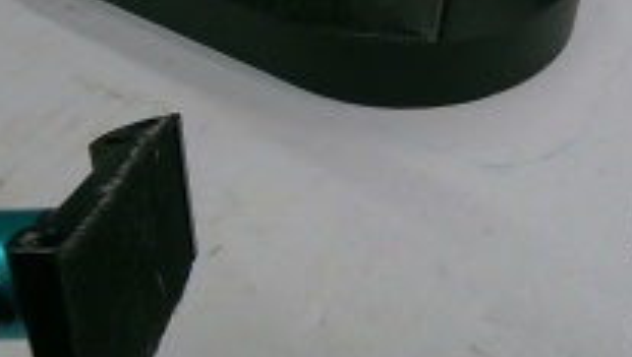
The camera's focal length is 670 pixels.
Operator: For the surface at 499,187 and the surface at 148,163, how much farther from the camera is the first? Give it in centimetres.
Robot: 12.1 cm
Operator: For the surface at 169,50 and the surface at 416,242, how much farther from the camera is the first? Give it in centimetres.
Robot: 8.1 cm
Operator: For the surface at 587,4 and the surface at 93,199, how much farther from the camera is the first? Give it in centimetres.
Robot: 20.6 cm
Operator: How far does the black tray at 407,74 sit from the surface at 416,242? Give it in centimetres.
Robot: 6.6 cm
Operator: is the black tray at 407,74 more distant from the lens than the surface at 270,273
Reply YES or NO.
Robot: YES
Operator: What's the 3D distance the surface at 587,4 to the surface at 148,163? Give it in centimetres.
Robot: 25.3 cm
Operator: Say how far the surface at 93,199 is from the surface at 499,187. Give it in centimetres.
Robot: 16.1 cm
